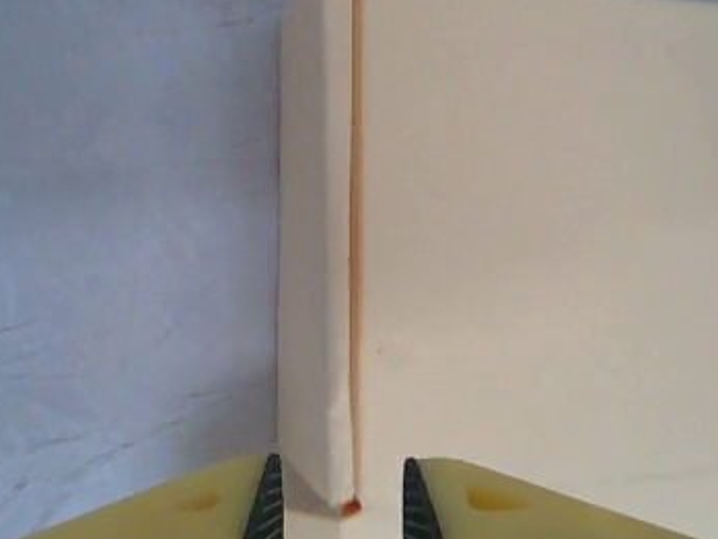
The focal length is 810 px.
How far is the paper box at pixel <616, 276> from my fingertips?
Answer: 9.5 centimetres
